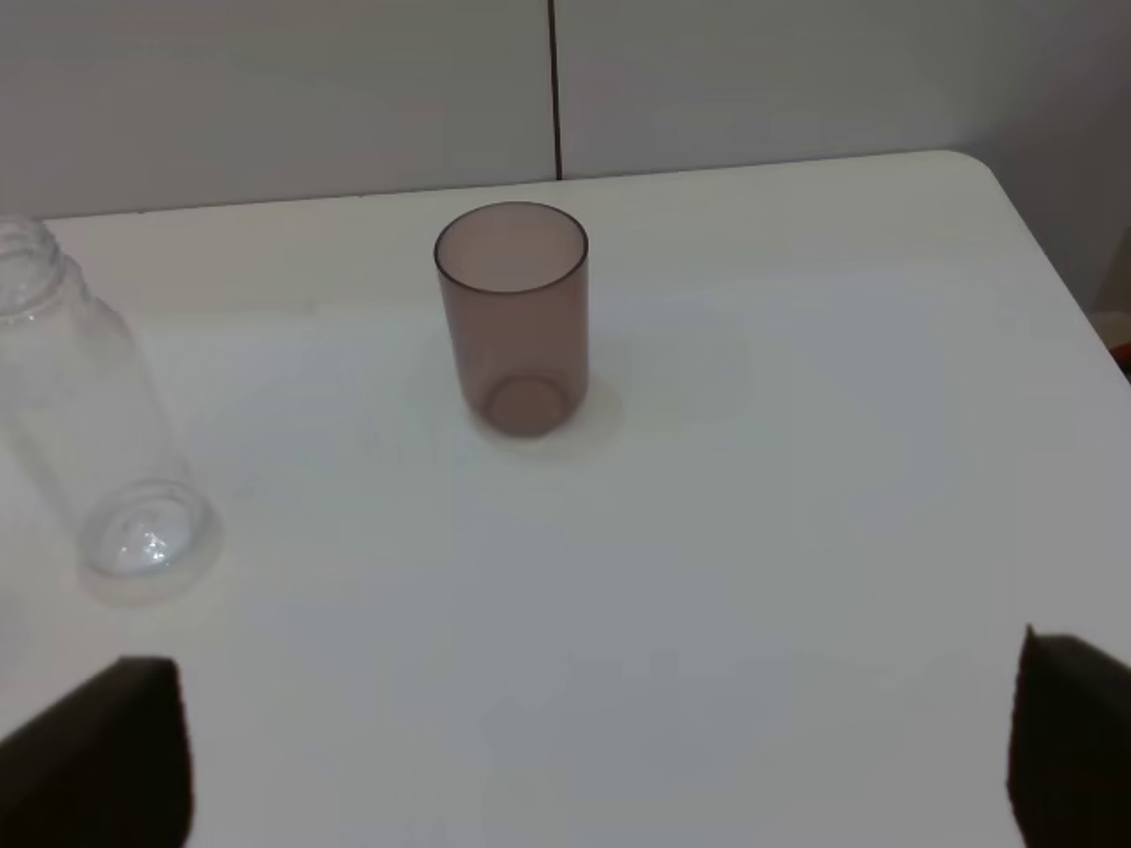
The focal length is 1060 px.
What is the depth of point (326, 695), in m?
0.425
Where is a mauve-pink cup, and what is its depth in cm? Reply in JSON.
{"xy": [515, 318], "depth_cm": 45.8}
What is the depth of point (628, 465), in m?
0.501
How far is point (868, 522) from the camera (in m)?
0.469
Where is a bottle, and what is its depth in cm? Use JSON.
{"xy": [87, 433], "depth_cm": 40.9}
